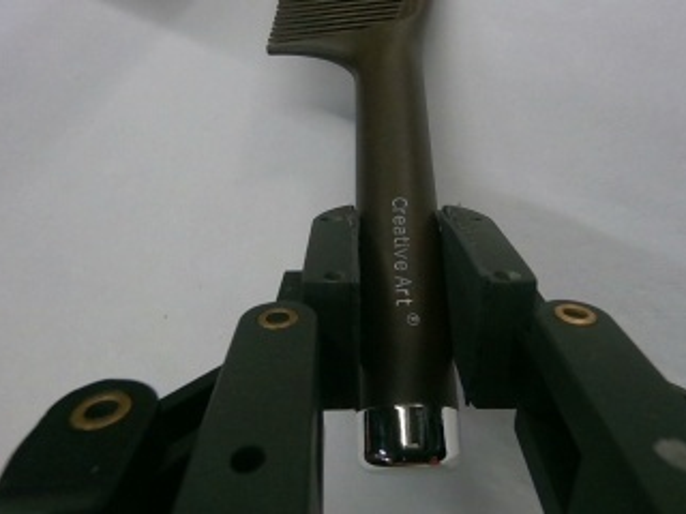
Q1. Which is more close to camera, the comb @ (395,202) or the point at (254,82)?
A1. the comb @ (395,202)

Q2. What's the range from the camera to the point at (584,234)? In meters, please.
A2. 0.113 m

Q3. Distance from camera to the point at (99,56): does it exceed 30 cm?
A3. no

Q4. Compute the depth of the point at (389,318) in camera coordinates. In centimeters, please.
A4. 8.4 cm

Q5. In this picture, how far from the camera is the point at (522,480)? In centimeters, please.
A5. 10.0 cm

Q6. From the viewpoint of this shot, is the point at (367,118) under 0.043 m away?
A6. no

